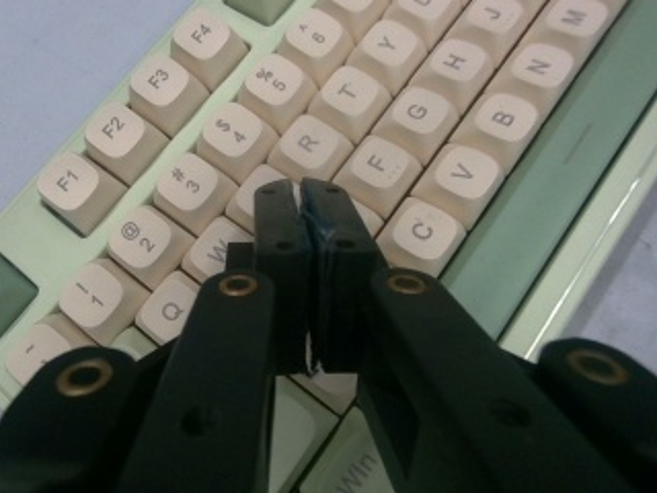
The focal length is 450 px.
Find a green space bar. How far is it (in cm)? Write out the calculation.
Pixel: (508, 251)
Opposite edges: (542, 132), (602, 171)
Size in the image = √((602 − 542)² + (171 − 132)²) = 72 px
True size ≈ 1.7 cm
Distance = focal length × true size ÷ size in the image = 450 × 1.7 ÷ 72 = 10.6 cm
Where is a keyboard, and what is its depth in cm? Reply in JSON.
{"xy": [491, 114], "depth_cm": 11.5}
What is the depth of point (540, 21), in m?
0.123
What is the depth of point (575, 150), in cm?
10.9
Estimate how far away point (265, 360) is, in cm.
6.2
